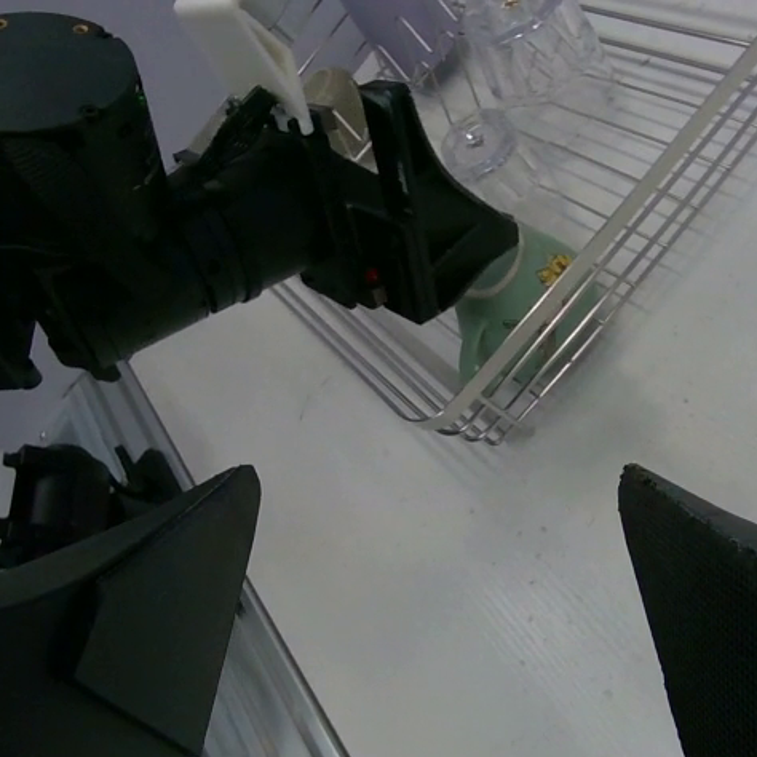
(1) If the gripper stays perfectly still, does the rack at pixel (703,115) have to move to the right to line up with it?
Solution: Nope.
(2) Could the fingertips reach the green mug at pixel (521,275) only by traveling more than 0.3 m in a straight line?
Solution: Nope.
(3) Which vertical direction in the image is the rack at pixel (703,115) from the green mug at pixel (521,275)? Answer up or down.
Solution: Up.
